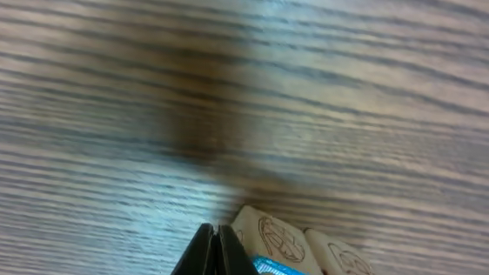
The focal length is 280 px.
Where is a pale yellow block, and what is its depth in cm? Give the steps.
Pixel: (273, 240)
Opposite edges: (232, 223), (316, 260)
Size in pixels = sqrt((316 - 232)^2 + (260 - 223)^2) = 92 px
True size ≈ 3.4 cm
Distance from the camera = focal length * true size / size in pixels = 280 * 3.4 / 92 = 10.3 cm
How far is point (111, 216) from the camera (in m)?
0.120
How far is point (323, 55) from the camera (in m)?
0.100
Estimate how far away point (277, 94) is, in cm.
10.5
